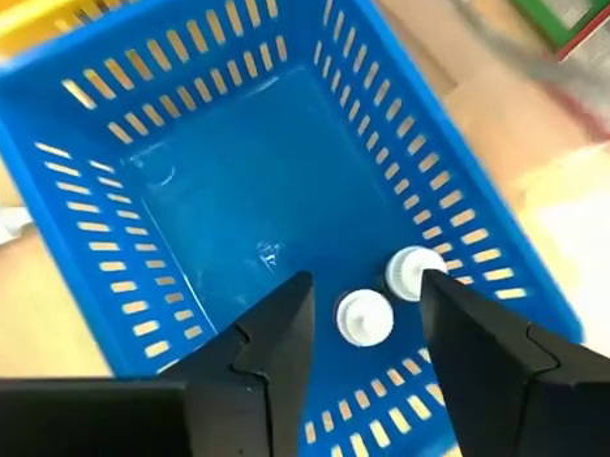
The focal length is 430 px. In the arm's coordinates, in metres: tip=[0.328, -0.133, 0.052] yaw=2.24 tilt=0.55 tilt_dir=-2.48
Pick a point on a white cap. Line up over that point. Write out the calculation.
White cap: pixel (363, 311)
Where the gripper would land: (371, 295)
Offset right in the picture ~ -0.003 m
Offset up in the picture ~ -0.005 m
Picture right, in the arm's axes = (cos(yaw), sin(yaw)) = (cos(2.24), sin(2.24)) = (-0.620, 0.784)
Picture up, in the arm's axes = (-sin(yaw), cos(yaw)) = (-0.784, -0.620)
Move = offset right * picture right + offset up * picture up = -0.003 * (-0.620, 0.784) + (-0.005) * (-0.784, -0.620) = (0.006, 0.001) m
Target = tip + move = (0.328, -0.133) + (0.006, 0.001) = (0.334, -0.132) m
Length of the move = sqrt(0.006**2 + 0.001**2) = 0.006 m
Already lined up (within 0.02 m)? 0.006 < 0.02, so yes
